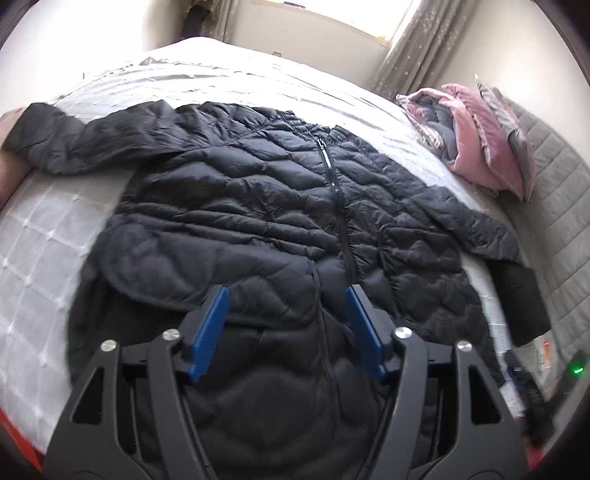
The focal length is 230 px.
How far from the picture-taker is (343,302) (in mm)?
214

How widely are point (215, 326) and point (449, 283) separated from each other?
1.099 feet

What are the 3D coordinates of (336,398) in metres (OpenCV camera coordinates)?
(0.041, 0.135, 0.147)

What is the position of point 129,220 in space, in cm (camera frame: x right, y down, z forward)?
(-16.1, -1.4, 19.4)

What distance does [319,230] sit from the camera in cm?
26.5

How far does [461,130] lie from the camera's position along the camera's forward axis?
26.57 inches

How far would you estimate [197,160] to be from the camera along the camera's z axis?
0.880 ft

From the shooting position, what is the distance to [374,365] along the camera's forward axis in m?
0.07

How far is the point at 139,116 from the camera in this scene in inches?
10.70

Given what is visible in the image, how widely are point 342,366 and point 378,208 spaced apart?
0.24 metres

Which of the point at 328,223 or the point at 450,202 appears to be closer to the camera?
the point at 328,223

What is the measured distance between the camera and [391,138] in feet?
2.24

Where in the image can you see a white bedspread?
[33,258]

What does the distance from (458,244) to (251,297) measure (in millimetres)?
449

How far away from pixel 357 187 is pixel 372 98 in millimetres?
1089

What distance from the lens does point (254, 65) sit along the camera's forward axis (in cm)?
79.2

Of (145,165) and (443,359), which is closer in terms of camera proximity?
(443,359)

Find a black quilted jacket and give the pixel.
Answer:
(240, 206)

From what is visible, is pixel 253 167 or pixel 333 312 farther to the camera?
pixel 253 167
